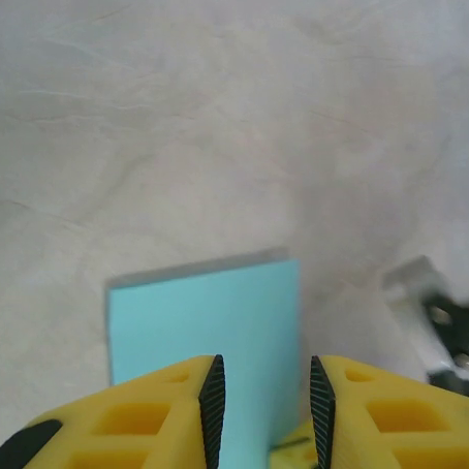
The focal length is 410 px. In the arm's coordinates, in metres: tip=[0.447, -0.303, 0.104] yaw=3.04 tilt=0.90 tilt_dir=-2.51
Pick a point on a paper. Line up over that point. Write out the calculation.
Paper: at (197, 313)
Going straight down, the gripper lands at: (118, 332)
Gap right in the picture ≈ 0.035 m
Gap up in the picture ≈ 0.005 m
Picture right, in the arm's axes = (cos(yaw), sin(yaw)) = (cos(3.04), sin(3.04)) = (-0.995, 0.101)
Picture up, in the arm's axes = (-sin(yaw), cos(yaw)) = (-0.101, -0.995)
Move = gap right * picture right + gap up * picture up = 0.035 * (-0.995, 0.101) + 0.005 * (-0.101, -0.995) = (-0.035, -0.001) m
Goal = tip + move = (0.447, -0.303) + (-0.035, -0.001) = (0.412, -0.304) m
Length of the move = sqrt((-0.035)^2 + (-0.001)^2) = 0.035 m
Lined up already (within 0.02 m)? 0.035 >= 0.02, so no
